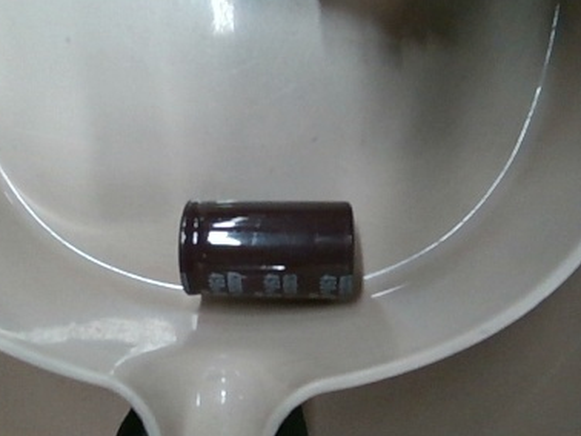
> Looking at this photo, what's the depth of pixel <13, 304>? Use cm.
15.5 cm
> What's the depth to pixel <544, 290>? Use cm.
14.2 cm
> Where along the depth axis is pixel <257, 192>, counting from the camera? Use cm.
19.0 cm
